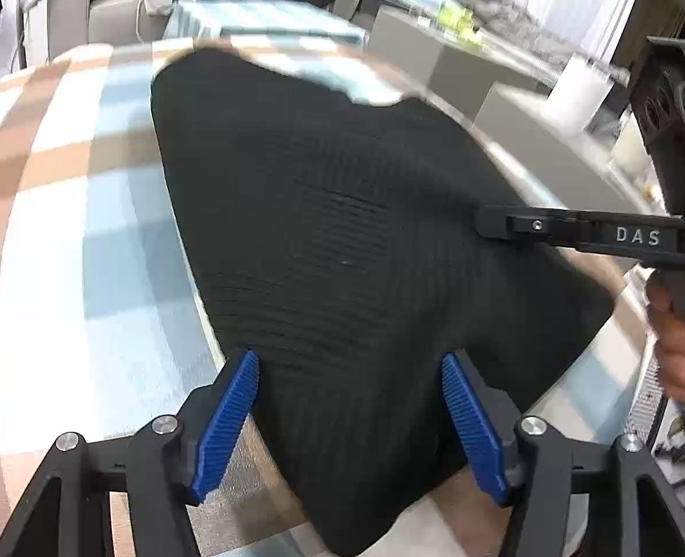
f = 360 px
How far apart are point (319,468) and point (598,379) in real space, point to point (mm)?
222 millimeters

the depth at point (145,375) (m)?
0.159 meters

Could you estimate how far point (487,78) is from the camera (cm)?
90.8 centimeters

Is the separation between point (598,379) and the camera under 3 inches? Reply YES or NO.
NO

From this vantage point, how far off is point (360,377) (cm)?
11.9 centimeters

